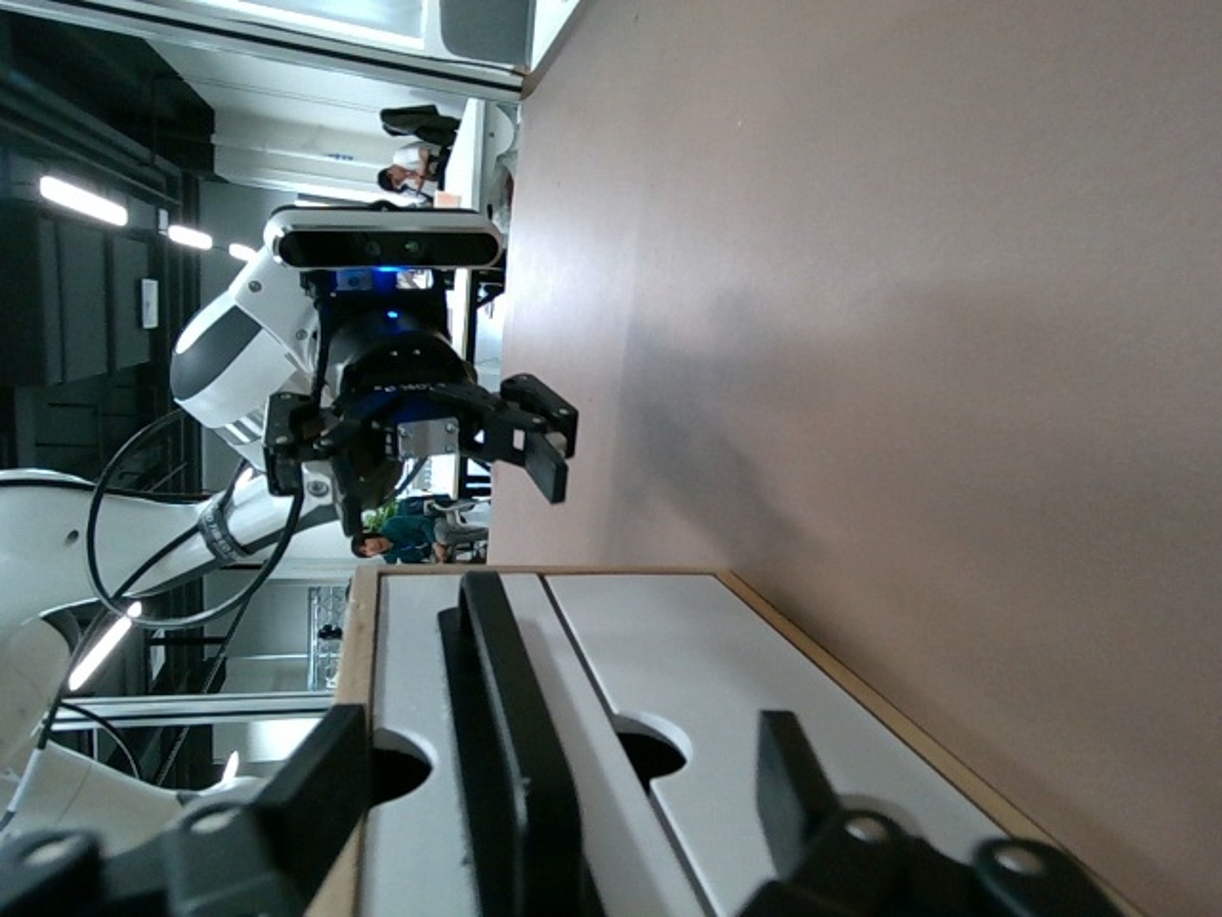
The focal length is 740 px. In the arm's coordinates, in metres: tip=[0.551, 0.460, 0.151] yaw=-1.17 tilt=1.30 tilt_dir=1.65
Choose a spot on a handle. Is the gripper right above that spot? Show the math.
Handle: at (512, 765)
Spot straight below the gripper: (1096, 694)
Gap right in the image ≈ -0.007 m
Gap up in the image ≈ -0.008 m
Image right, in the arm's axes = (cos(yaw), sin(yaw)) = (cos(-1.17), sin(-1.17)) = (0.390, -0.921)
Image up, in the arm's axes = (-sin(yaw), cos(yaw)) = (0.921, 0.390)
Move = gap right × image right + gap up × image up = -0.007 × (0.390, -0.921) + (-0.008) × (0.921, 0.390) = (-0.010, 0.003) m
New position = tip + move = (0.551, 0.460) + (-0.010, 0.003) = (0.541, 0.463) m
Distance to move = √((-0.010)² + 0.003²) = 0.010 m
Lined up (within 0.02 m)? 0.010 < 0.02, so yes
